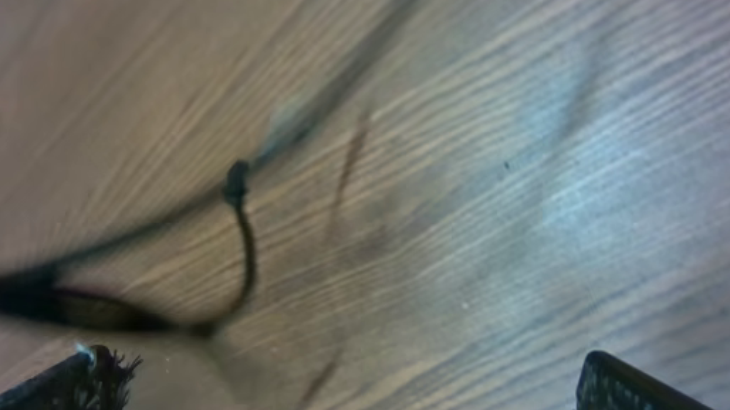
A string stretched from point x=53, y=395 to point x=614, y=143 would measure 26.3 cm.
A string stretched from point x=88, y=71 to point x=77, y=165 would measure 10.5 cm.
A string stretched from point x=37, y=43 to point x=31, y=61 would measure 2.5 cm.
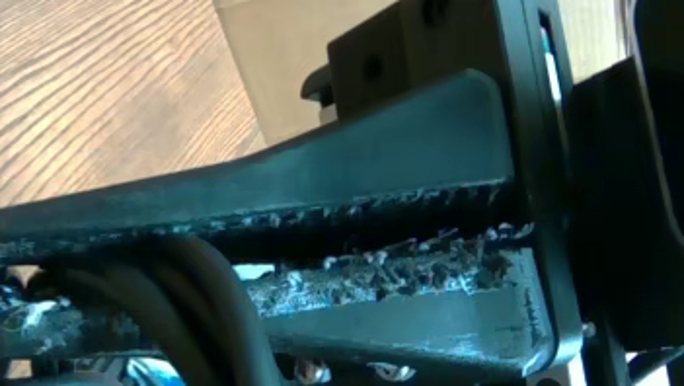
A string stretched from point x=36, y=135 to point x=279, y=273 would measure 44.8 cm.
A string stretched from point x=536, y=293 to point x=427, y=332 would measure 2.1 cm.
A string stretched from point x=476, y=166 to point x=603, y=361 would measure 4.6 cm.
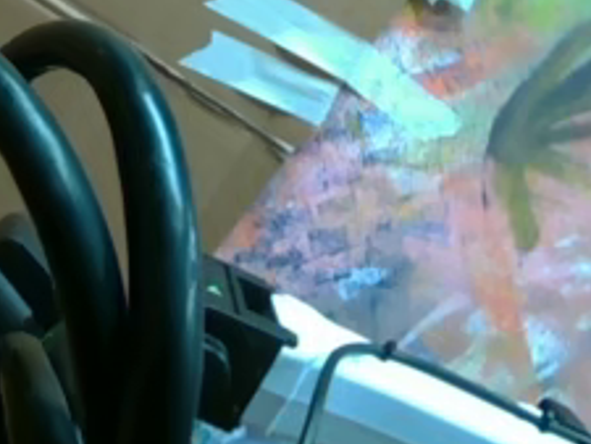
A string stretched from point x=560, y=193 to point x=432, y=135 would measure 19.2 cm.
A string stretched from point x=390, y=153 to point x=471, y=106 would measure 10.9 cm.
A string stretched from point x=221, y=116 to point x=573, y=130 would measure 43.4 cm.
